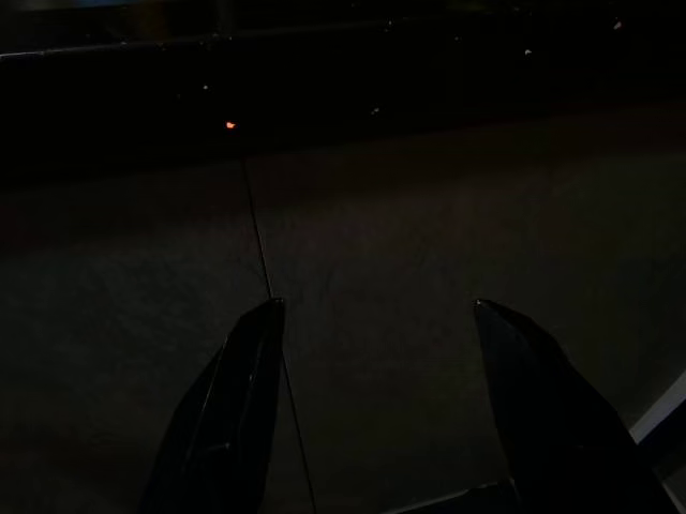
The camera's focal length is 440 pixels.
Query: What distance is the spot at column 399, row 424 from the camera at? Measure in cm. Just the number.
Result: 51.6
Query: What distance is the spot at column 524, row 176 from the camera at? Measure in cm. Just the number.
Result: 30.9
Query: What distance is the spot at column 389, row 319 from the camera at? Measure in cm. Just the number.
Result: 38.3
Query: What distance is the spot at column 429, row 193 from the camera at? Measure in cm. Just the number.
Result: 30.1
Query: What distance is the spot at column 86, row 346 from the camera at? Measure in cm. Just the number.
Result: 32.1
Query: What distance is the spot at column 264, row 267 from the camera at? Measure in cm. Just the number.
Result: 31.0
